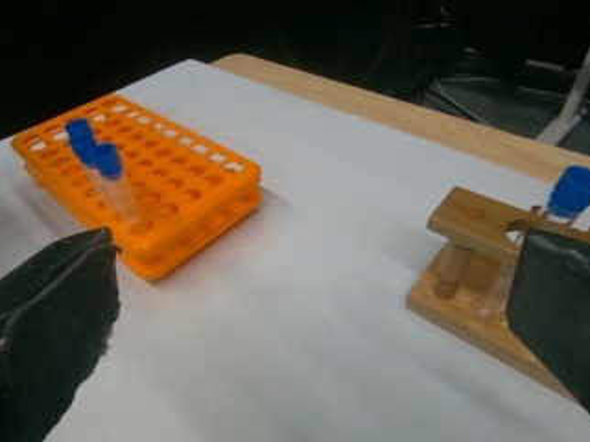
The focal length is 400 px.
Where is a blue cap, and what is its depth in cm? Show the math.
Location: (581, 185)
Edges: (561, 178), (587, 204)
Apparent size = sqrt((587 - 561)^2 + (204 - 178)^2) = 37 px
Real size: about 1.5 cm
Distance from the camera = focal length * real size / apparent size = 400 * 1.5 / 37 = 16.2 cm
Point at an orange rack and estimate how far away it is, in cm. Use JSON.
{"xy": [194, 179], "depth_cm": 32.1}
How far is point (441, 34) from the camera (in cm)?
171.5
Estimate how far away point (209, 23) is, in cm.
144.4
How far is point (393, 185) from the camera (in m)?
0.369
